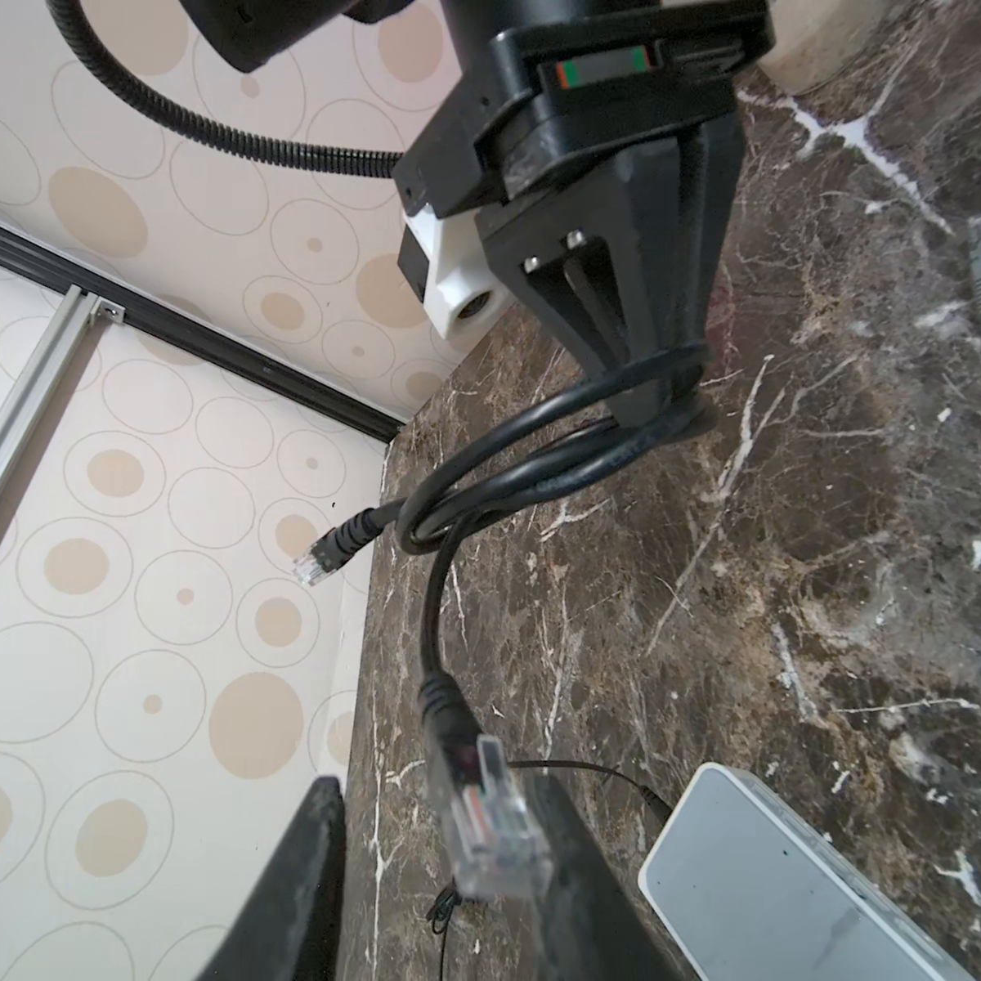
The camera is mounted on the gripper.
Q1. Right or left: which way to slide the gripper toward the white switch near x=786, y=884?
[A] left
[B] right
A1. [B]

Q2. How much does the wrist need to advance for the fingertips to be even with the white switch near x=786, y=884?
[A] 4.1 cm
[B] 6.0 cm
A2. [B]

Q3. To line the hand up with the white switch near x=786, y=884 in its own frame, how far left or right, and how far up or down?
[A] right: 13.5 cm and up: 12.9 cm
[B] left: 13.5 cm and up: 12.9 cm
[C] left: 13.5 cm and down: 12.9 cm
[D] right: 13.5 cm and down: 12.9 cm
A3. [D]

